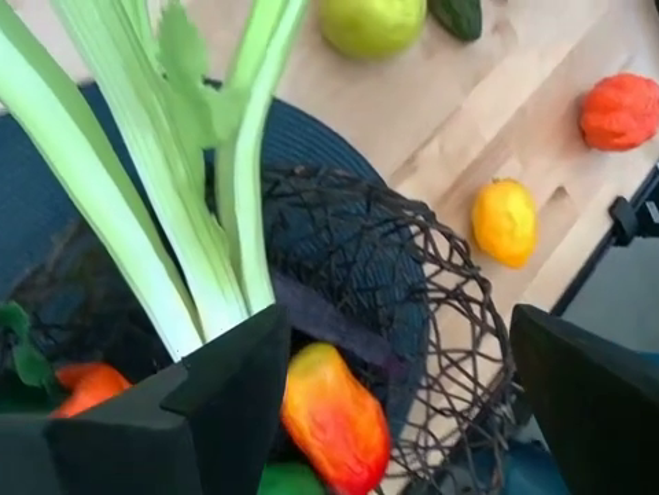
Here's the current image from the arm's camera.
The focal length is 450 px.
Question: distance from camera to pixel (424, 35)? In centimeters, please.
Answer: It's roughly 37 centimeters from the lens.

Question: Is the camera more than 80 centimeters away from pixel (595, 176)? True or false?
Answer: False.

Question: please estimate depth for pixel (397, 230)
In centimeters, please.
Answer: Looks like 29 centimeters.

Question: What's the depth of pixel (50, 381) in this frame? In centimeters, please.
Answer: 20 centimeters, roughly.

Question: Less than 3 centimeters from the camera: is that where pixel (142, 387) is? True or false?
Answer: False.

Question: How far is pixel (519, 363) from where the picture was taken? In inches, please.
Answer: I'd say 4 inches.

